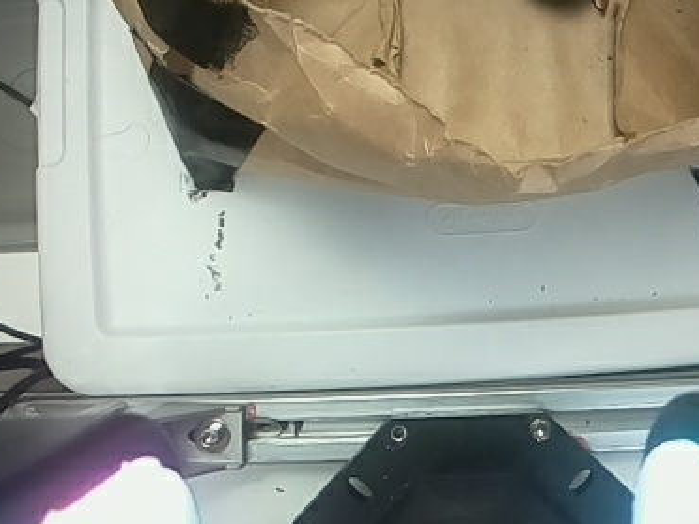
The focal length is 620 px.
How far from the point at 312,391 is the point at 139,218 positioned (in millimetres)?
113

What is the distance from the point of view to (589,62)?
0.907ft

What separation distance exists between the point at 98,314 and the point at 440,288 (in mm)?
159

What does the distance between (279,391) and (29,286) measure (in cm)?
13.8

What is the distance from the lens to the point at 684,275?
0.268 meters

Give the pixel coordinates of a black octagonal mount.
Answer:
[463, 517]

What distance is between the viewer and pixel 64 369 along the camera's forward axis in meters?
0.297

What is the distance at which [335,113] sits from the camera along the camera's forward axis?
156 millimetres

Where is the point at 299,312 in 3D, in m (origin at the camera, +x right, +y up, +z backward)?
(-0.023, -0.023, -0.286)

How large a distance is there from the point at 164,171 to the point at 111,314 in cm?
7.1

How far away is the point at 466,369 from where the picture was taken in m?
0.276

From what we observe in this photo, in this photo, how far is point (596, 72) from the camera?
276 millimetres

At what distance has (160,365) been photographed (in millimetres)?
291

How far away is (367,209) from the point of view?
28.3 centimetres

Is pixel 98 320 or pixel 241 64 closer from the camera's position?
pixel 241 64

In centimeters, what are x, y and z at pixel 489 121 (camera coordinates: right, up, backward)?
(6.4, 6.5, -28.0)
